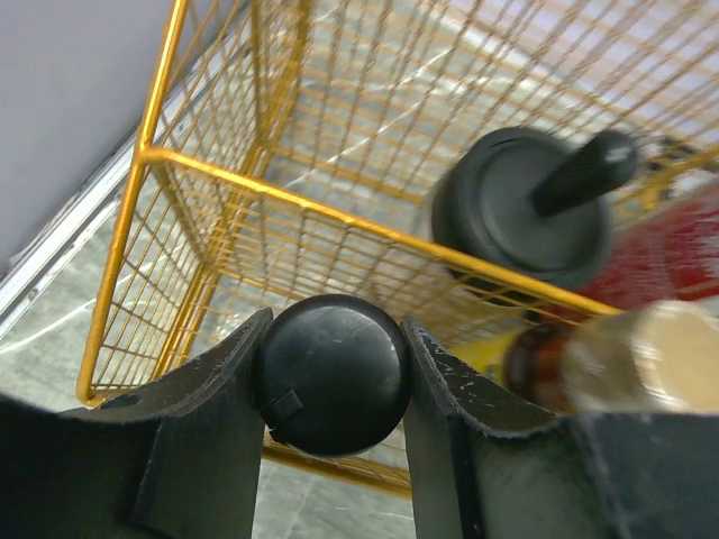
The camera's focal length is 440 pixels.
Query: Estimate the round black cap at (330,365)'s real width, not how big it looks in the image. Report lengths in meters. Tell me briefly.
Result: Something like 0.039 metres.
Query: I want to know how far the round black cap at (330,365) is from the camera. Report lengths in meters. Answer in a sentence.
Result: It's 0.108 metres away.
